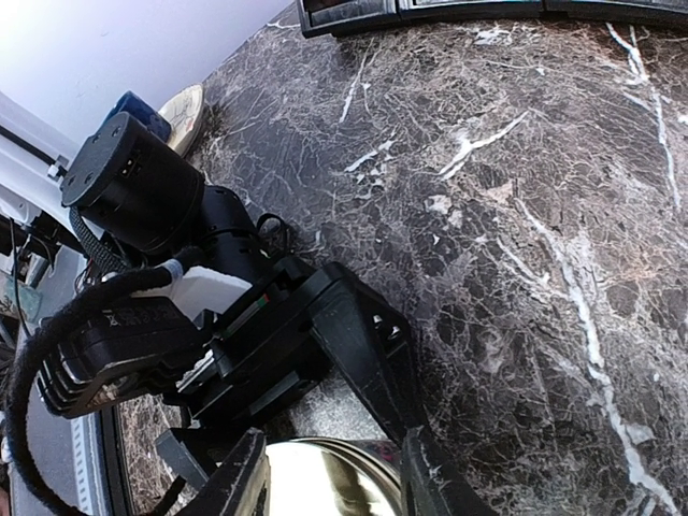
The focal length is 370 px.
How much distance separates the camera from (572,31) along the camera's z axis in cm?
19.2

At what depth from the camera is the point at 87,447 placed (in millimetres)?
297

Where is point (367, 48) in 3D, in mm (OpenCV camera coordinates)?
(32, -199, 311)

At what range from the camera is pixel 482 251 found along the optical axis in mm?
176

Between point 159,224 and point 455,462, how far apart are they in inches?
7.08

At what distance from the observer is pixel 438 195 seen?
0.204m

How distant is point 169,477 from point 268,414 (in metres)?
0.119

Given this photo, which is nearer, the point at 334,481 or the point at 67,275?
the point at 334,481

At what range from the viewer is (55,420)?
367 millimetres

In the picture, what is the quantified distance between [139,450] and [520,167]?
35.2 centimetres

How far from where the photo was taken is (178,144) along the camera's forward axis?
410mm

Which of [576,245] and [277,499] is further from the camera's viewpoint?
[576,245]

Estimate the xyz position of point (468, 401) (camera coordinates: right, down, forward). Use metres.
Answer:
(0.060, 0.064, 0.150)

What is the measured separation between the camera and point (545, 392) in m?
0.132

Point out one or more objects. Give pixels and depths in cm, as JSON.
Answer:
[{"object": "gold lid", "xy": [323, 478], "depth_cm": 11.6}]

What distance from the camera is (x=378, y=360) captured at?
0.420ft

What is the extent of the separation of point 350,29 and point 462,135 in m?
0.189

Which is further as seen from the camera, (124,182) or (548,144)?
(548,144)
